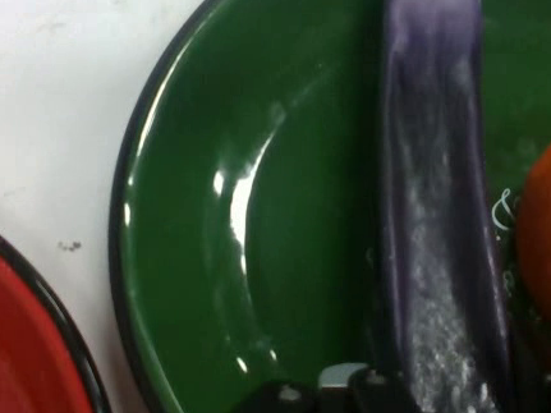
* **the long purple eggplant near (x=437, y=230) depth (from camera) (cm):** 18.2
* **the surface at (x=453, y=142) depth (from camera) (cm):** 19.0
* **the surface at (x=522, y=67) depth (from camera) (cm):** 25.4
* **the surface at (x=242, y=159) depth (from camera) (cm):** 25.1
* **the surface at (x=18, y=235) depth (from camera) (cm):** 26.0
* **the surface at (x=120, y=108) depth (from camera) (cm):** 27.1
